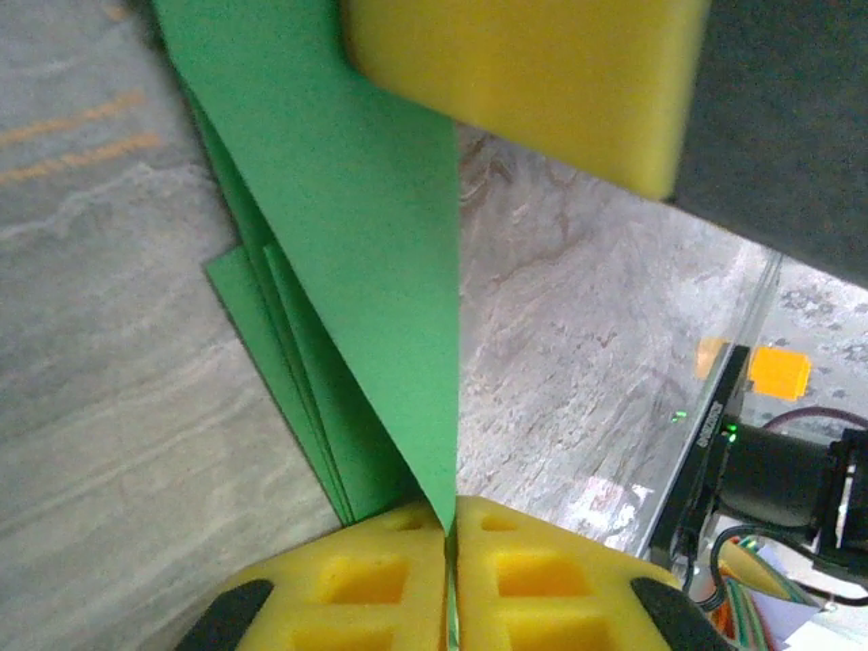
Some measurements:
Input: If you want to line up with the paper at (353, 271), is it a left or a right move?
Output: From what I can see, left.
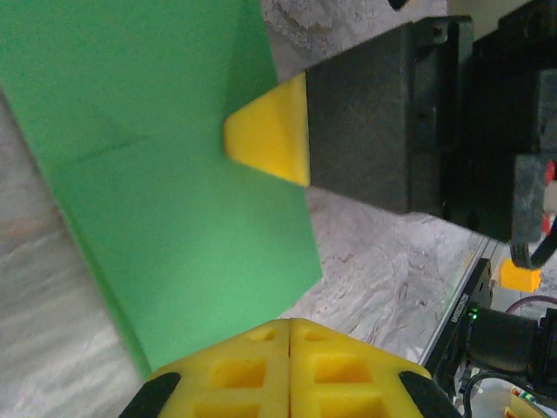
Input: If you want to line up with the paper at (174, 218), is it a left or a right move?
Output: From what I can see, left.
